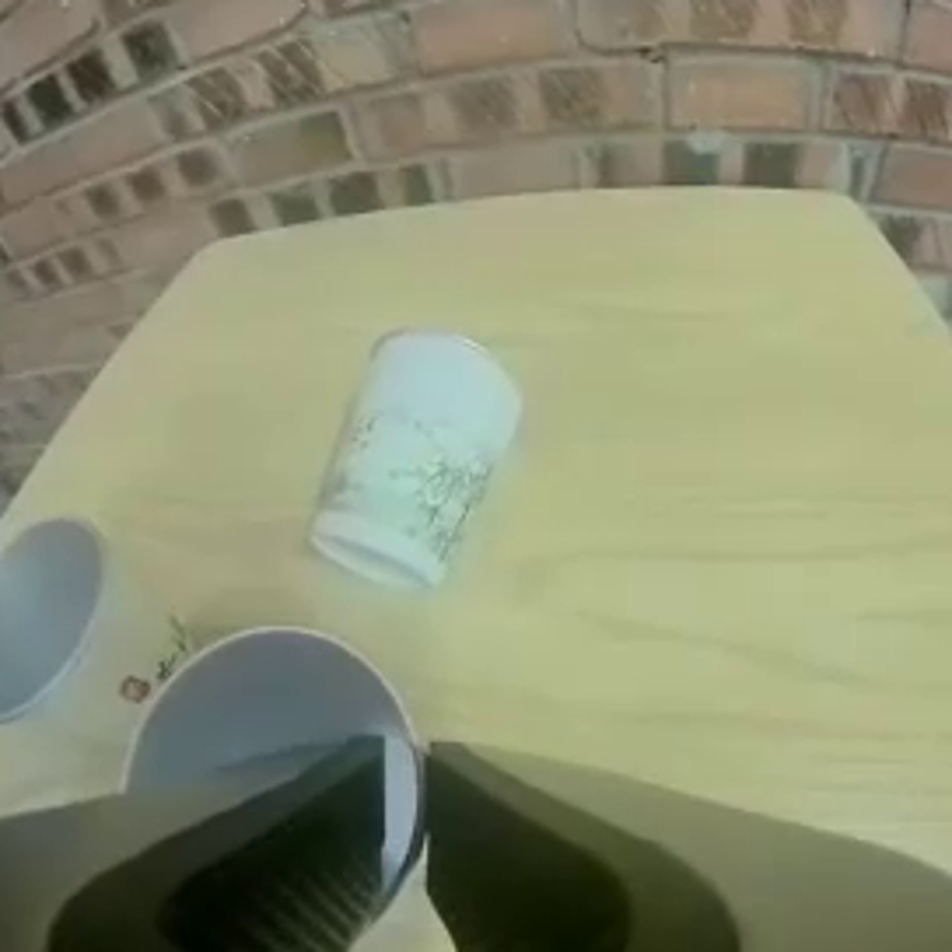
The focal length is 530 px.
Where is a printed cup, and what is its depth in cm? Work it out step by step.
Pixel: (418, 456)
Opposite edges: (346, 431), (487, 485)
Size in the image = √((487 - 346)² + (485 - 431)²) = 151 px
Real size ≈ 5.7 cm
Distance from the camera = focal length × real size / size in the image = 530 × 5.7 / 151 = 20.0 cm
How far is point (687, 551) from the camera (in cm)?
20.1
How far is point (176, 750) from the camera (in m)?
0.120
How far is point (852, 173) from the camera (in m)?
0.319
